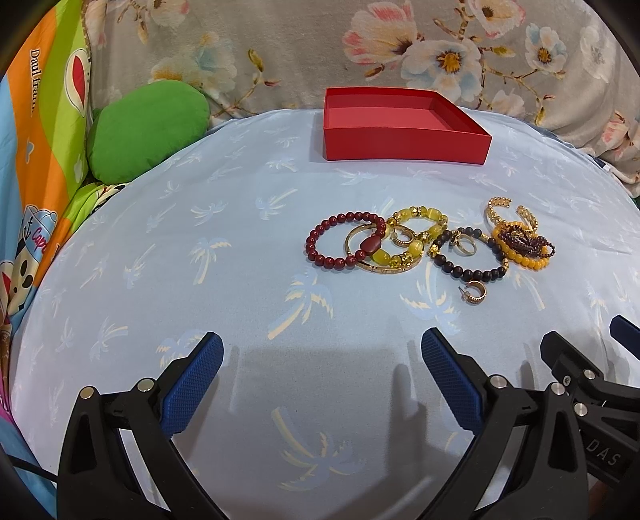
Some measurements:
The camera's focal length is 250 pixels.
Could you estimate how far the pale blue palm-print cushion @ (200, 248) is from the camera in centimeters? No need to be exact. Number only. 21
Could you estimate how far the gold cuff @ (507, 214) is from the camera in centimeters? No need to be exact. Number only. 20
Could you estimate how far the green pillow @ (147, 123) is from the camera in centimeters? No need to be exact. Number only. 39
Could you estimate how far pixel (468, 284) is from the camera in centimeters? No need to be exact. Number only. 15
Could you estimate how far pixel (361, 178) is from the camera in centimeters? No need to be exact. Number only. 26
Could you estimate how far pixel (310, 91) is from the camera in centimeters? No need to be exact. Number only. 52
